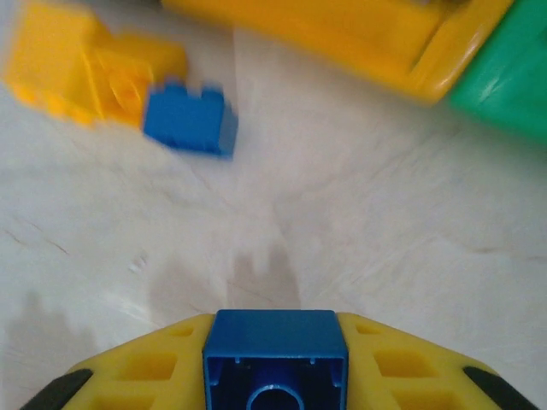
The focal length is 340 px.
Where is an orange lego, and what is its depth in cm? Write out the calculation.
Position in the image: (77, 72)
Edge pixels: (73, 120), (108, 32)
Size in pixels = sqrt((108 - 73)**2 + (120 - 32)**2) = 95 px
Real size ~ 4.1 cm
Distance = focal length * real size / size in pixels = 340 * 4.1 / 95 = 14.7 cm
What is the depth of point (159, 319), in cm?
16.0
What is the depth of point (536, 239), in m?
0.147
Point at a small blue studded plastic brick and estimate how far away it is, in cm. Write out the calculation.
Position in the image: (270, 359)
Edge pixels: (203, 360), (347, 360)
Size in pixels = 347 - 203 = 144 px
Real size ~ 3.1 cm
Distance = focal length * real size / size in pixels = 340 * 3.1 / 144 = 7.3 cm
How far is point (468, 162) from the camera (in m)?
0.150
